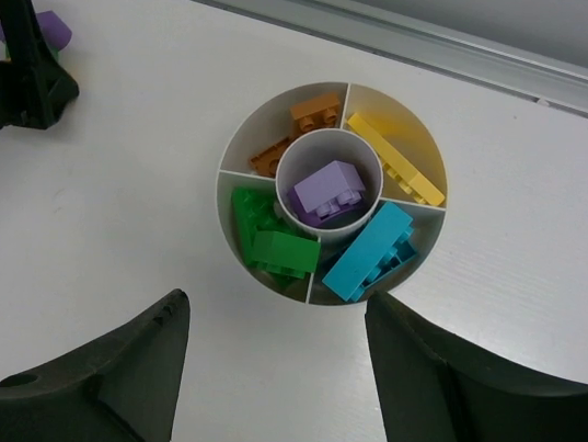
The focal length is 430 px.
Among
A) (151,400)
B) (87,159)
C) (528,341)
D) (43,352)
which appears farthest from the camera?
(87,159)

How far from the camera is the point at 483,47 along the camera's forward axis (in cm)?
40.0

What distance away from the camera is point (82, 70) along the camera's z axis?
0.410 m

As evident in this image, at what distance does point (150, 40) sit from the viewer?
1.345 ft

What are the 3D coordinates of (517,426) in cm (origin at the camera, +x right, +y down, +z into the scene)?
(2.9, 2.6, 5.5)

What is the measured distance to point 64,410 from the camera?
61mm

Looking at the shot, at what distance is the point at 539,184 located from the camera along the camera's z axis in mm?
357

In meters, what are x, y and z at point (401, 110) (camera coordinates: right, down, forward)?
(0.070, -0.072, 0.284)

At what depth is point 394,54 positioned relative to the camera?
404 mm

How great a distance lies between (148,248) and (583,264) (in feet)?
1.174

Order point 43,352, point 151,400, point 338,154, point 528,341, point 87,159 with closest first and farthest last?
point 151,400 → point 338,154 → point 528,341 → point 43,352 → point 87,159

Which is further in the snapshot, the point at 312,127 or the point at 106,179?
the point at 106,179

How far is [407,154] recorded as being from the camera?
0.982 feet

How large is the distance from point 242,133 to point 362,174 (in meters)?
0.085

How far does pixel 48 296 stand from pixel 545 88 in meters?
0.479

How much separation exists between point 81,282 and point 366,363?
0.833 ft

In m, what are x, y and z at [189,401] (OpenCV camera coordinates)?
(-0.085, 0.148, 0.346)

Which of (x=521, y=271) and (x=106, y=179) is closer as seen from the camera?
(x=521, y=271)

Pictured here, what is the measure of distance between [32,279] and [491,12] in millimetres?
478

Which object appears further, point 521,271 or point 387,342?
point 521,271

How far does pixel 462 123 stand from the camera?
371 mm

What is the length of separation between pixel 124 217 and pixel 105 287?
0.209ft

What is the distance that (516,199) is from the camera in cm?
35.6
